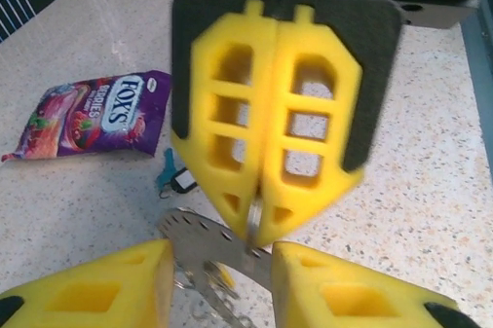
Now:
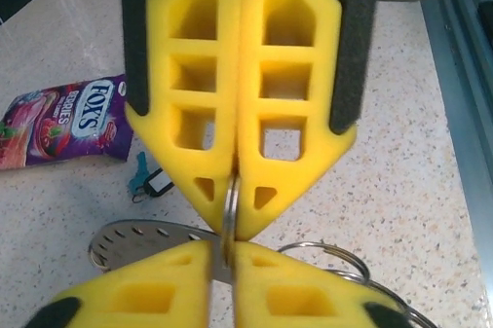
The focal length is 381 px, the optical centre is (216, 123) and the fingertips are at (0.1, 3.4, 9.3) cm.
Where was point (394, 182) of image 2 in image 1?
[423, 191]
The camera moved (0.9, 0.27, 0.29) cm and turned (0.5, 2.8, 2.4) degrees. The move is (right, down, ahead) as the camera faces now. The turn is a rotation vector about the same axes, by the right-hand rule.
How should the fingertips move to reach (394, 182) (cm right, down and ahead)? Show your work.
In image 1: (423, 191)
Lens distortion: small
Corrected for the turn = (423, 191) rotated by (-0.5, -2.8, -2.4) degrees = (402, 185)
Shift in x = 402 - 394 = 8 px, too small to triangulate
Estimated depth: about 29.3 cm
Right of the camera = (x - centre x) * depth / focal length = (394 - 216) * 29.3 / 381 = 13.7 cm
Down from the camera = (y - centre y) * depth / focal length = (182 - 123) * 29.3 / 381 = 4.5 cm
From the fingertips = (right, down, depth) - fingertips = (13.7, 4.5, 29.3) - (0.1, 3.4, 9.3) = (13.6, 1.1, 20.0) cm
Between the fingers? no
